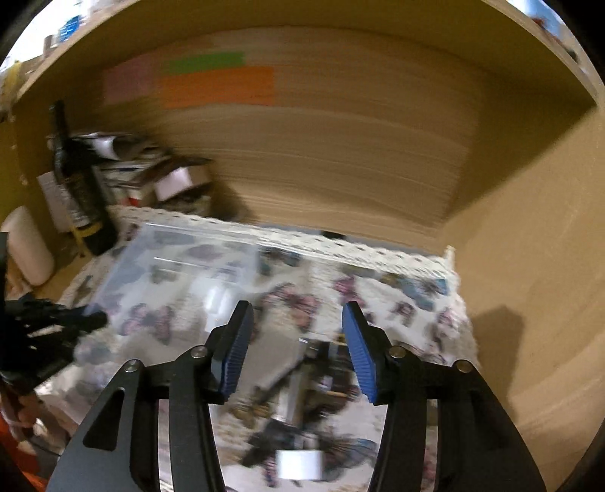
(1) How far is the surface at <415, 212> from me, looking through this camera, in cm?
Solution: About 36.6 cm.
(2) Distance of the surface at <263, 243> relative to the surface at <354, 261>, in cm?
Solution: About 14.0 cm.
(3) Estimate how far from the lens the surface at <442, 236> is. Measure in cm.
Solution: About 35.6 cm.
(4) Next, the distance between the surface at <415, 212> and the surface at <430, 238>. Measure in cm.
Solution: About 6.6 cm.
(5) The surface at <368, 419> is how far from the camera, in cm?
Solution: About 18.7 cm.
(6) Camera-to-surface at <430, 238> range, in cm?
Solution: About 38.8 cm.
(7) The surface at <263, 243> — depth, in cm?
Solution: About 35.2 cm.
